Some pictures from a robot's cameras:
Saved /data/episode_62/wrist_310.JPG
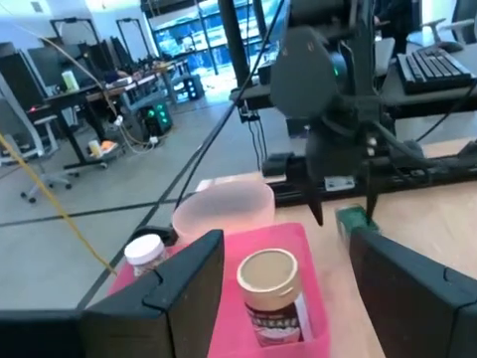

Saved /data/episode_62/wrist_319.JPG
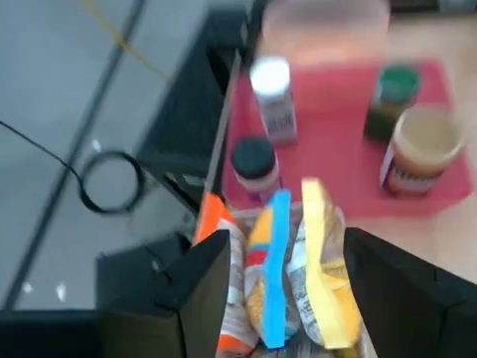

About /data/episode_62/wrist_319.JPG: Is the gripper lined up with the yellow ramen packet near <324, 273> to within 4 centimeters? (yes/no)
no

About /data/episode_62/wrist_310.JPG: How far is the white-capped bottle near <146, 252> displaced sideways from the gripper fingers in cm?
left 14.0 centimeters

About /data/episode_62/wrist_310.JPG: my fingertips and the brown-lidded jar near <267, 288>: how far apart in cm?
17.9 centimeters

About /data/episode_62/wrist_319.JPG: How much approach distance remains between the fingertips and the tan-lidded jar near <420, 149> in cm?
17.9 centimeters

